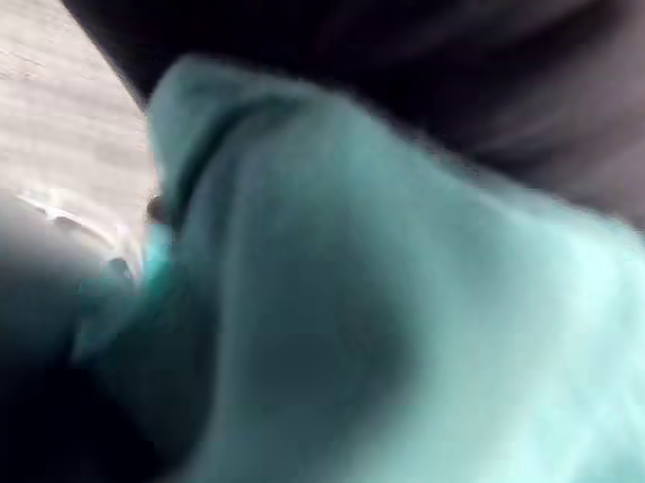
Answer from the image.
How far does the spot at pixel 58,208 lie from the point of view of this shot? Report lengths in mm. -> The spot at pixel 58,208 sits about 505 mm away.
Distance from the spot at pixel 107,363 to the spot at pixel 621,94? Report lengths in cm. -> Looks like 12.5 cm.
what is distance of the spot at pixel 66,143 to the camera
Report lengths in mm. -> The spot at pixel 66,143 sits about 517 mm away.
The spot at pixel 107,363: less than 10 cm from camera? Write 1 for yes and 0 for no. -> 1
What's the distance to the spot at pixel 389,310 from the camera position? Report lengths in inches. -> The spot at pixel 389,310 sits about 2.0 in away.
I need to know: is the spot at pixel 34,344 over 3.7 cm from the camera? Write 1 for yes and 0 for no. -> 1
